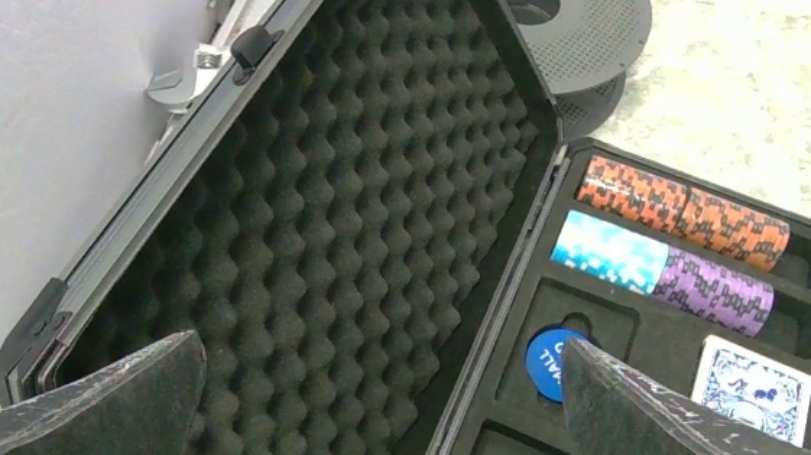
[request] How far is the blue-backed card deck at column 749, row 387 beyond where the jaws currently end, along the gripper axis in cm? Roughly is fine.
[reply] 10cm
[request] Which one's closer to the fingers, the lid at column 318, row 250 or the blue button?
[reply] The lid
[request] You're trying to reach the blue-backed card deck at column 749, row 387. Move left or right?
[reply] Right
